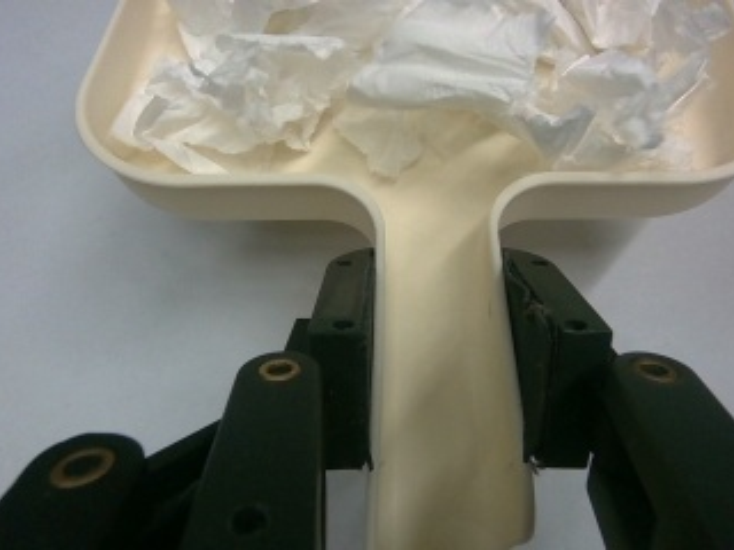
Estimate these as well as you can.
What depth does the camera see the point at (175, 464) at?
approximately 2.6 inches
What depth does the camera see the point at (542, 136) at?
approximately 4.2 inches
What depth does the camera see the point at (418, 468) at?
approximately 3.3 inches
What depth does the camera see the point at (12, 328) at?
approximately 6.4 inches
What depth does the camera see the point at (668, 280) at?
approximately 5.9 inches
What depth does the camera see the point at (212, 257) at?
approximately 6.7 inches
Kindly provide the distance between the point at (668, 280) and the point at (175, 464).
approximately 5.9 inches
